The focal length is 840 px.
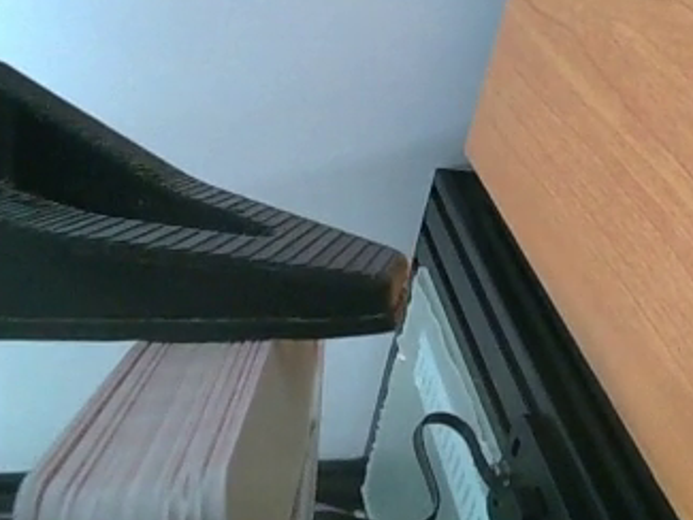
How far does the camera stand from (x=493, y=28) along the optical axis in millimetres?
490

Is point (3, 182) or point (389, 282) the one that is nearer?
point (389, 282)

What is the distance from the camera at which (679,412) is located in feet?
0.892

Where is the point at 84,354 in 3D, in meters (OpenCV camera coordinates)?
(-0.167, 0.061, 0.560)

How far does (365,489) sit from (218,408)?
0.618 meters

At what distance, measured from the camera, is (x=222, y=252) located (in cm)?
8.1

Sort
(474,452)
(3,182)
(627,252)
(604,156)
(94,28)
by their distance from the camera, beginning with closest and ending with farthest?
(3,182) < (627,252) < (604,156) < (474,452) < (94,28)

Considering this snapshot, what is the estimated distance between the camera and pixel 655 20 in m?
0.296

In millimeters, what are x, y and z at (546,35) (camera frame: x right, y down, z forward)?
(94, -106, 383)

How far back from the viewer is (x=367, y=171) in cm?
54.1

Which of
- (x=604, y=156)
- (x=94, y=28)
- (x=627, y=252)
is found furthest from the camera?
(x=94, y=28)

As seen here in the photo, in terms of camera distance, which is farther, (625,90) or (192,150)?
(192,150)

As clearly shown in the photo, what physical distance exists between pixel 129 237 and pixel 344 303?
0.021m

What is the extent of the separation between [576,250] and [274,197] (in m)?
0.248

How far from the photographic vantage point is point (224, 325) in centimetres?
8.1

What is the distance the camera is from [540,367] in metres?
0.378

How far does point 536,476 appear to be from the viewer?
35.8cm

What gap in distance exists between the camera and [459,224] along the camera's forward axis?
0.487 m

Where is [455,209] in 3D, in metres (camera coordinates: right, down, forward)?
(0.066, -0.030, 0.498)

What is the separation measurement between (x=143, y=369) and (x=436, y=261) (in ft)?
1.499

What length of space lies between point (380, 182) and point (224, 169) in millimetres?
99

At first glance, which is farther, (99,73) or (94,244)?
(99,73)

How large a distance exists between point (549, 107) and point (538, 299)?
92 mm
